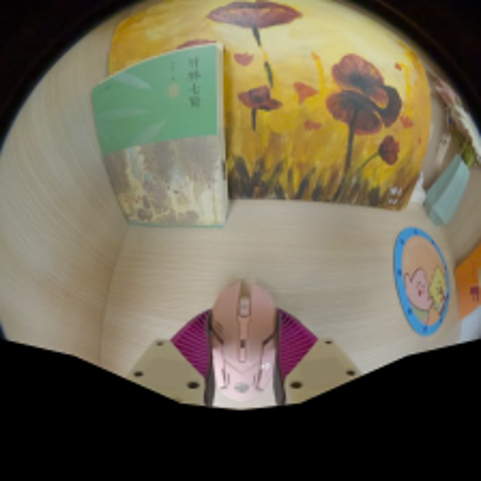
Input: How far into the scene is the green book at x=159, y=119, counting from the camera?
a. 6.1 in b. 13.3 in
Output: a
